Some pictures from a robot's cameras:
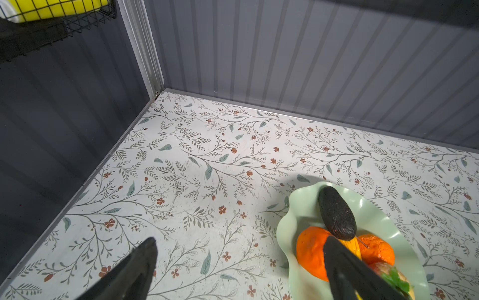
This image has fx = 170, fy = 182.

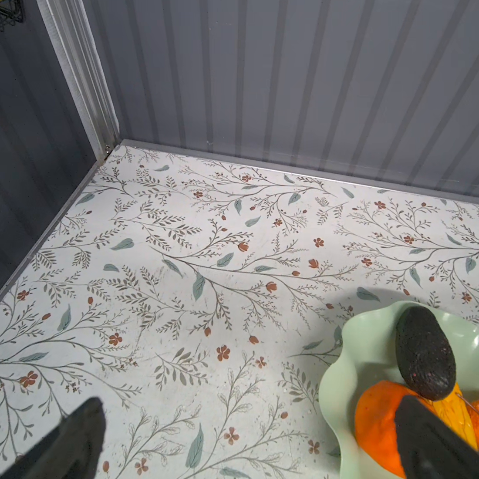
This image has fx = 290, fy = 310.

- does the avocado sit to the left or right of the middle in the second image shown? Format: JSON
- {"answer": "right"}
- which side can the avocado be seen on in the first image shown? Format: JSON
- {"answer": "right"}
